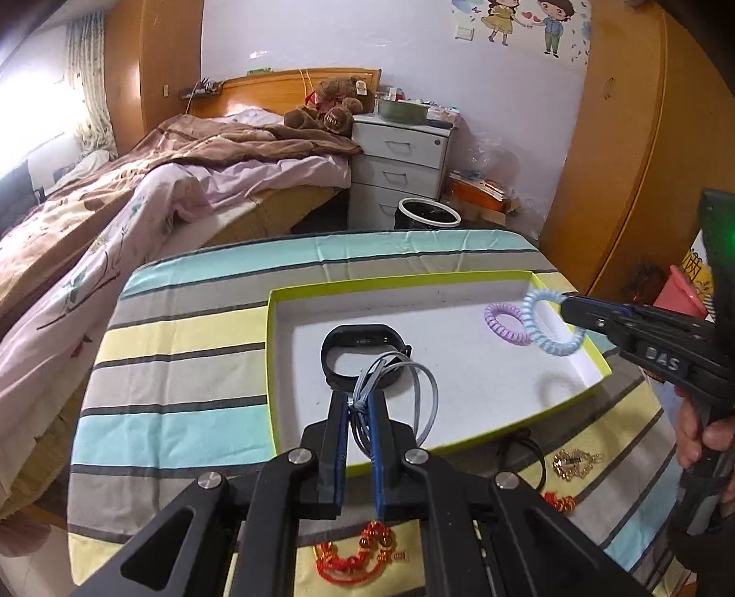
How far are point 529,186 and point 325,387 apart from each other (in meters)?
1.622

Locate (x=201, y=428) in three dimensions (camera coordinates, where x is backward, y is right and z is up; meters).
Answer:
(-0.165, -0.116, -0.088)

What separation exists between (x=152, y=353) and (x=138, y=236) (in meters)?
0.372

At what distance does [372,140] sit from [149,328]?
3.651 ft

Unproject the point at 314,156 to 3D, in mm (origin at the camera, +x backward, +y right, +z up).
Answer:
(-988, -193, 534)

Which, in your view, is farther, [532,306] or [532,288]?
[532,288]

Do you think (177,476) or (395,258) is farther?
(395,258)

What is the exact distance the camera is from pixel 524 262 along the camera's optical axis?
1.239ft

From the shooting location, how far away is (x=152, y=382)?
0.184 m

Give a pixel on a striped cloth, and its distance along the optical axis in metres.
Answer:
(182, 371), 0.198 metres

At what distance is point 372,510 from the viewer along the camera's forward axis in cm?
14.0

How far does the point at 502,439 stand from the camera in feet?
0.587

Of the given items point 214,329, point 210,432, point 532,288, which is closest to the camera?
point 210,432

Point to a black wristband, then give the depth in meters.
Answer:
[359, 343], 0.227 meters

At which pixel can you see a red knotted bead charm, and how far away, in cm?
(363, 552), 11.6 cm

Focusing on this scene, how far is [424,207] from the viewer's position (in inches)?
45.67

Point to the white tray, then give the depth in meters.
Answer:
[483,395], 0.207 meters

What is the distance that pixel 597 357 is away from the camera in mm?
210

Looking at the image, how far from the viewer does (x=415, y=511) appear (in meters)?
0.058

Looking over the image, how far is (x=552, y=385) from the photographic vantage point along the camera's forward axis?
21.8cm

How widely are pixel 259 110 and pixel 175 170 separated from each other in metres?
1.251
